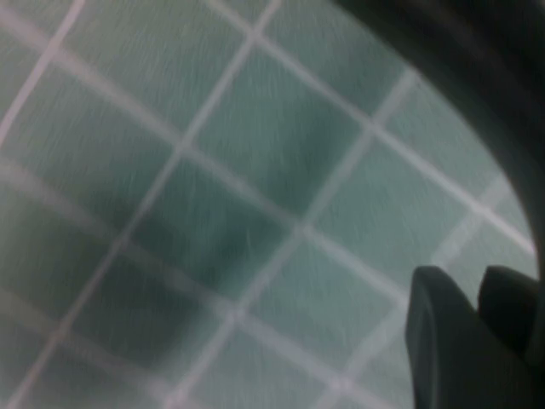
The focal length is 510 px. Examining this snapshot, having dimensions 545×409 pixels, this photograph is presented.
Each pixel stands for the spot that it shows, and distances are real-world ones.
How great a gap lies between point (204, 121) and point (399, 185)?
71 mm

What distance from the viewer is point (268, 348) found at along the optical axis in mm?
192

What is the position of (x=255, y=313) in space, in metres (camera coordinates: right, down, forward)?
(-0.004, 0.038, 0.189)

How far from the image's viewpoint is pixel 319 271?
0.186 metres

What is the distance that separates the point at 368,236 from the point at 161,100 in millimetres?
86

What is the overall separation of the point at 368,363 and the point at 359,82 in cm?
10.3

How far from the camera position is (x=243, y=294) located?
187 millimetres

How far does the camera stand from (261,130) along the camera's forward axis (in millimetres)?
174

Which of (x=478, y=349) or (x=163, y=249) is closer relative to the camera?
(x=478, y=349)

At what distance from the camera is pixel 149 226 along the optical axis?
0.181 meters

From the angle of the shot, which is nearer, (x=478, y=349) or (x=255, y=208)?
(x=478, y=349)

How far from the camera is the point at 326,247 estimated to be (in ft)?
0.603

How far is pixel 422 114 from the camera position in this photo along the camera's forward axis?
0.175m

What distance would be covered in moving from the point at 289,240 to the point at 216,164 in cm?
3.8

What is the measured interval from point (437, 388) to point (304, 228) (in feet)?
0.375

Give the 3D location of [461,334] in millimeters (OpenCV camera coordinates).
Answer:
(32, 20, 84)

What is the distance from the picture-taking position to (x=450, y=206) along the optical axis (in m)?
0.182

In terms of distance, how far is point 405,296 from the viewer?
189 millimetres

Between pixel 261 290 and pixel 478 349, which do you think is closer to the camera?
pixel 478 349

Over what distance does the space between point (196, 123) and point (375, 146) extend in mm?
62

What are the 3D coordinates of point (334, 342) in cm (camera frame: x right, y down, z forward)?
(2.6, 4.9, 19.2)
